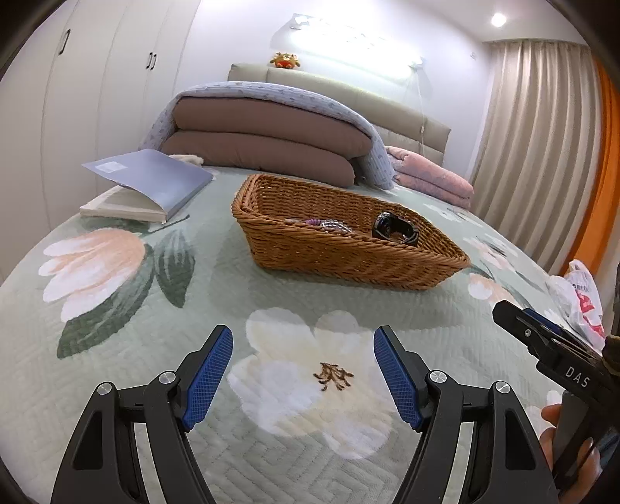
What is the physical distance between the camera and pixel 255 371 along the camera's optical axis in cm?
14.7

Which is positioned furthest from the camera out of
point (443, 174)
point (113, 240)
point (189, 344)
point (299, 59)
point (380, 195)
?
point (299, 59)

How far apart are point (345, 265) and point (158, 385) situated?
207 mm

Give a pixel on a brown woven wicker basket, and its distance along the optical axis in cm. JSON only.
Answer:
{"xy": [349, 248], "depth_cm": 21.3}

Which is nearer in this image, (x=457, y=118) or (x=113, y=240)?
(x=113, y=240)

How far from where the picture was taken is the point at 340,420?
12.8 centimetres

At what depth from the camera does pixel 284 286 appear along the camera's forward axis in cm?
23.4

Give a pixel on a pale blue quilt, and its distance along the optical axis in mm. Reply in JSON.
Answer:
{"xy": [376, 161], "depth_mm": 754}

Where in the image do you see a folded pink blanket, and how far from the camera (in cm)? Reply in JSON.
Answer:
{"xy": [434, 178], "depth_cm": 125.1}

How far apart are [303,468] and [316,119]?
0.771 meters

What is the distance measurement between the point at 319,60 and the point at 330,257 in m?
2.020

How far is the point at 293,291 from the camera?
0.230m

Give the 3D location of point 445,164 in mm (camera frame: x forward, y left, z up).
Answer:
(1923, -1390, 999)

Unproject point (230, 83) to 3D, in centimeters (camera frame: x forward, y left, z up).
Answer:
(52.9, 22.0, 53.5)

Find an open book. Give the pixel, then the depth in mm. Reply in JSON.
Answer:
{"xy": [151, 186], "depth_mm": 293}

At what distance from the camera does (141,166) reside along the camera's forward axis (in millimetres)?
323

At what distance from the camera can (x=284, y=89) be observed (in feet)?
1.873

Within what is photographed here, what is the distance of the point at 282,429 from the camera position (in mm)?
117

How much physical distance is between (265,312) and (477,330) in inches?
10.17

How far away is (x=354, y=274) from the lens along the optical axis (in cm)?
25.8

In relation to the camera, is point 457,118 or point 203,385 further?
point 457,118
